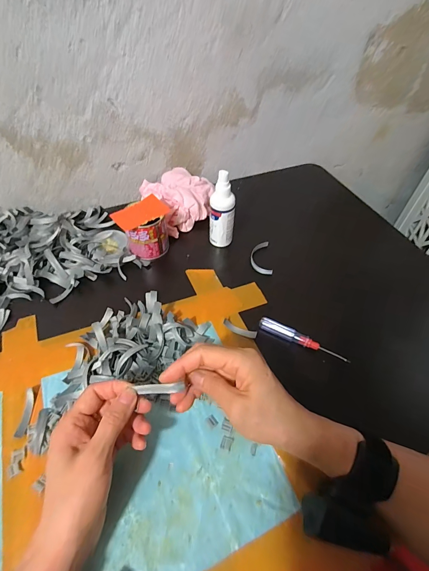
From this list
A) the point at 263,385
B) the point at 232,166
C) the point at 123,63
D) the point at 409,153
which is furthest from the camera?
the point at 409,153

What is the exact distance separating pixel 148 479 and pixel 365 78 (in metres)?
0.771

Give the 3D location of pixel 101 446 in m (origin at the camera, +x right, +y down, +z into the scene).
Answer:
(-0.092, 0.132, 0.242)

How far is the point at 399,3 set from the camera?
1.682 ft

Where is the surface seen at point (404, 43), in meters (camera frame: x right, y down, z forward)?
(0.363, -0.465, 0.569)

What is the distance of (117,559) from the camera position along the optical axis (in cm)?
26.1

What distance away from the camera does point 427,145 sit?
0.862 m

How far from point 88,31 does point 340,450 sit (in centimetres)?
56.1

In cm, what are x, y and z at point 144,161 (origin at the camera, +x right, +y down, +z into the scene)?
(-12.7, -22.7, 54.1)

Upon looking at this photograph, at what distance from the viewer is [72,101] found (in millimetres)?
435

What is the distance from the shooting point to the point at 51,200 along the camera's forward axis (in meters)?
0.526

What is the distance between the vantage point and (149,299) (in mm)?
427

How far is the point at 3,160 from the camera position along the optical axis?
0.452 m

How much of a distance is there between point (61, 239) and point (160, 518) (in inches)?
15.81

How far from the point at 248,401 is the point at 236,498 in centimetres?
11.8

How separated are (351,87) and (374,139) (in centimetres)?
18.8

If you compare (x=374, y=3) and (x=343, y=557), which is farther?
(x=374, y=3)

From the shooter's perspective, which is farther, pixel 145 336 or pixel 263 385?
pixel 145 336

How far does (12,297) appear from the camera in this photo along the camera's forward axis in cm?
42.9

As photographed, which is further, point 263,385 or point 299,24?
point 299,24

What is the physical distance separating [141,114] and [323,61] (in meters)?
0.346

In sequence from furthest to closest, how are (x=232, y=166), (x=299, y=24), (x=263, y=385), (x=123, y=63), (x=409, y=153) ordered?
1. (x=409, y=153)
2. (x=232, y=166)
3. (x=299, y=24)
4. (x=123, y=63)
5. (x=263, y=385)

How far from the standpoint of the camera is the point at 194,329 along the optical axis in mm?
401
